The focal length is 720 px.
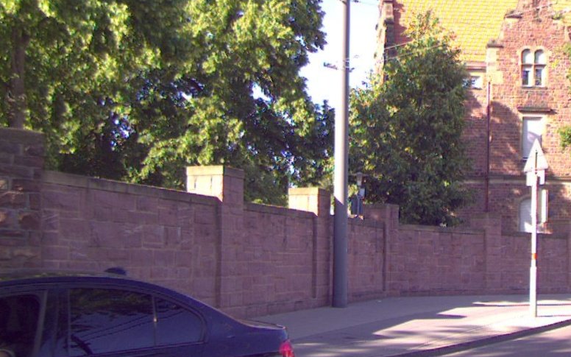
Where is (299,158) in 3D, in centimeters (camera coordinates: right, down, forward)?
(70, -88, 3440)

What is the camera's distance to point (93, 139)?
37591 millimetres

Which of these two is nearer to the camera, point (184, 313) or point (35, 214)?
point (184, 313)

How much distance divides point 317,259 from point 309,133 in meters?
18.8

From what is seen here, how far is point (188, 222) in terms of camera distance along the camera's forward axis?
1236cm

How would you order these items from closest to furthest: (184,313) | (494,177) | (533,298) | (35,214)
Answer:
(184,313)
(35,214)
(533,298)
(494,177)

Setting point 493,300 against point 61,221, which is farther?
point 493,300

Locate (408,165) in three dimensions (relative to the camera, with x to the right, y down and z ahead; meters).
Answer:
(4.44, -0.45, 26.02)

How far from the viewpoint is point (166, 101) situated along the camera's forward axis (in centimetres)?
4066

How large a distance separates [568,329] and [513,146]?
3056 cm

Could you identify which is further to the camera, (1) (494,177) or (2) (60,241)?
(1) (494,177)

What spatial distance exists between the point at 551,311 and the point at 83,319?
558 inches

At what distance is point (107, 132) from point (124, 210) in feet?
96.7

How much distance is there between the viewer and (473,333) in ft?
40.1

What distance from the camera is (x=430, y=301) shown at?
59.7ft

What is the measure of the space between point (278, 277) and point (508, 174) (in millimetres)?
30678

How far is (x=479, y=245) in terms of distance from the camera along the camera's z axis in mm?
23690

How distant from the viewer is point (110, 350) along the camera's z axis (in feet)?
14.9

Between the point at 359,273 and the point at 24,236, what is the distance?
37.8ft

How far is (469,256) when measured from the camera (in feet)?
76.8

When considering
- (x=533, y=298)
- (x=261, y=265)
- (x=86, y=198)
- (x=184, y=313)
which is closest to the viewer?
(x=184, y=313)

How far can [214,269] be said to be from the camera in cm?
1294

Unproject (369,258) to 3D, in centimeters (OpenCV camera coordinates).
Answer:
(234, 215, 2003)
